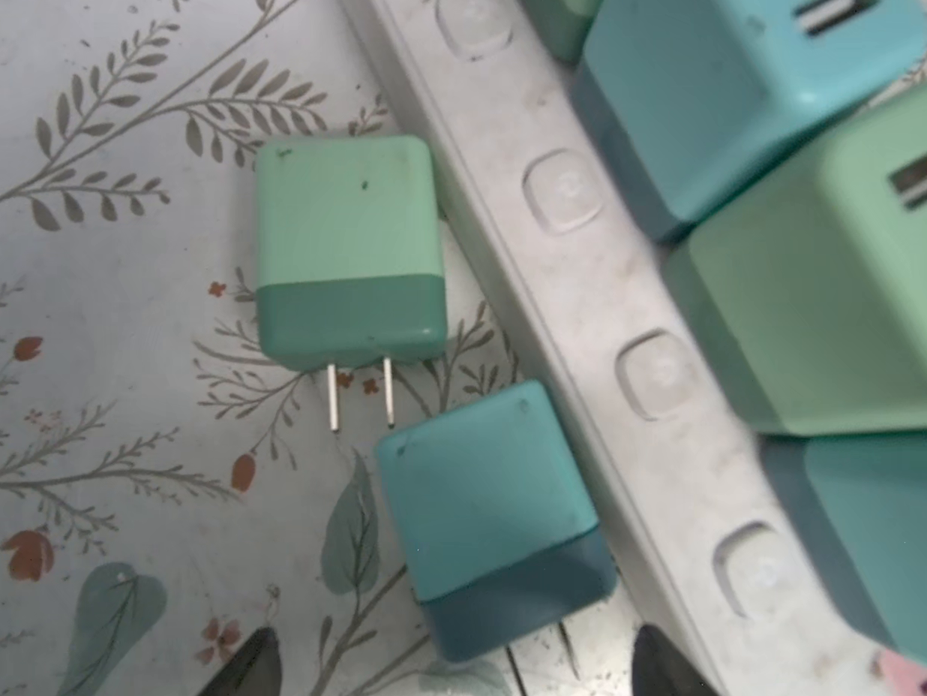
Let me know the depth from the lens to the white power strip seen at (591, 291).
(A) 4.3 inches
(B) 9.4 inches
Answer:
A
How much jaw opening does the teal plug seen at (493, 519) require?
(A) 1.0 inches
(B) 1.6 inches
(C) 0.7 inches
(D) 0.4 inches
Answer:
B
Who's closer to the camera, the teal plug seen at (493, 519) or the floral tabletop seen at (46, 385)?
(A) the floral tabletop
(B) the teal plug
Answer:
B
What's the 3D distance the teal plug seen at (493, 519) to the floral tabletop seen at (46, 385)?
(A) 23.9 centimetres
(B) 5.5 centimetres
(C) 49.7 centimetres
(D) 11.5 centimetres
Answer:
D
